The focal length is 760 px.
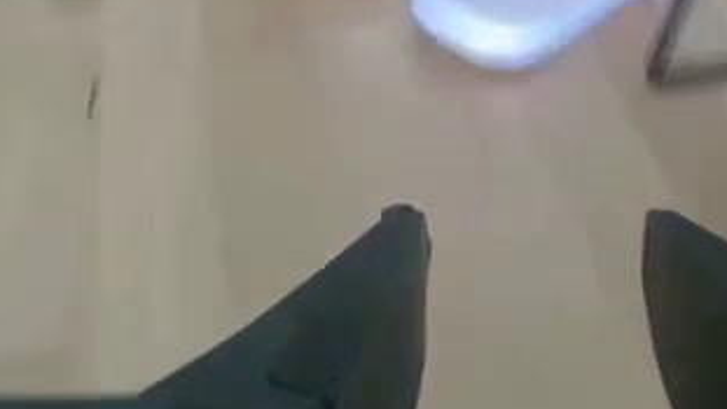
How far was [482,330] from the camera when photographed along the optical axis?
0.917 feet

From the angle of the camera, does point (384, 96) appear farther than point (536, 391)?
Yes

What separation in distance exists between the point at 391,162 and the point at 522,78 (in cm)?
8.2

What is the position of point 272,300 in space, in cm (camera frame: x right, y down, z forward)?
(-3.2, 3.4, 29.1)

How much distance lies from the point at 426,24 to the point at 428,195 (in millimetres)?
91

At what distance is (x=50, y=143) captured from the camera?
341mm

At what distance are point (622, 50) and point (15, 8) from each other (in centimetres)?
30.5

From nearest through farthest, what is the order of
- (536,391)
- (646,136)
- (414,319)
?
(414,319) → (536,391) → (646,136)

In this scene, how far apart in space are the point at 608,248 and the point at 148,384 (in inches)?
6.90

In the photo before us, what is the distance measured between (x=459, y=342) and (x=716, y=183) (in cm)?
13.8

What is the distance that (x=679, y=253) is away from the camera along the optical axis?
8.8 centimetres

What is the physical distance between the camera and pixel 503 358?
10.74 inches

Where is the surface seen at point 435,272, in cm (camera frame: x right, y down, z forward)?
(2.9, 2.6, 29.6)

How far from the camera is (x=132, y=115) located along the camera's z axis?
0.35 meters

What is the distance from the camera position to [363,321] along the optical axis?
0.07 meters

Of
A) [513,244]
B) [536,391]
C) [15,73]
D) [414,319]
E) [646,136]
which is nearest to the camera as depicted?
[414,319]

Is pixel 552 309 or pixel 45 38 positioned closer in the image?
pixel 552 309

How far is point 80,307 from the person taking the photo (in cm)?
29.2

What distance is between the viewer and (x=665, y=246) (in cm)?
9.4

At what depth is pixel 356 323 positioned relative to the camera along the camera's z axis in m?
0.07

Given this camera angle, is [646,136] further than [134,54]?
No

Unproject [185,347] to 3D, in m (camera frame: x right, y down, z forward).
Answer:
(-0.060, 0.049, 0.281)

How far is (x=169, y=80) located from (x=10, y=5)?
0.336ft
